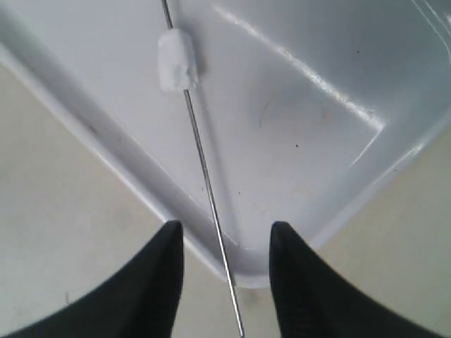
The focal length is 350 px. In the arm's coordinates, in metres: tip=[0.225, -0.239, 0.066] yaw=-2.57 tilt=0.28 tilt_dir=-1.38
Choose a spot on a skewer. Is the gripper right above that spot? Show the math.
Skewer: at (205, 170)
Going straight down, the gripper lands at: (213, 199)
Error right in the picture ≈ -0.005 m
Error up in the picture ≈ 0.016 m
Picture right, in the arm's axes = (cos(yaw), sin(yaw)) = (cos(-2.57), sin(-2.57)) = (-0.841, -0.541)
Picture up, in the arm's axes = (-sin(yaw), cos(yaw)) = (0.541, -0.841)
Move = error right · picture right + error up · picture up = -0.005 · (-0.841, -0.541) + 0.016 · (0.541, -0.841) = (0.013, -0.011) m
New position = tip + move = (0.225, -0.239) + (0.013, -0.011) = (0.238, -0.250) m
Distance to move = √(0.013² + (-0.011)²) = 0.017 m
Lined up (within 0.02 m)? 0.017 < 0.02, so yes
